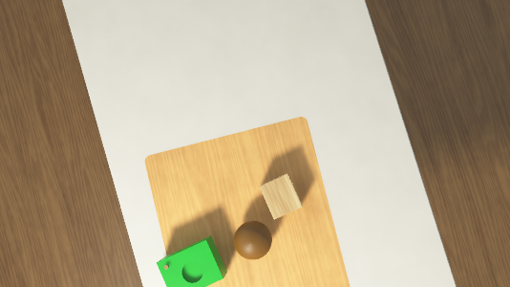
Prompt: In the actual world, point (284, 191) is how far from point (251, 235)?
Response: Approximately 9.3cm

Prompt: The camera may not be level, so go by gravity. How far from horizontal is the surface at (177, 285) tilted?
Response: Approximately 0 degrees

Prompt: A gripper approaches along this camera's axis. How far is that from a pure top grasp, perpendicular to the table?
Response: Approximately 5 degrees

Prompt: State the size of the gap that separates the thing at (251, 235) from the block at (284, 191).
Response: Approximately 1.9cm

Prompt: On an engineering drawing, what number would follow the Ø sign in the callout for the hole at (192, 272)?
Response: Approximately 3.6cm

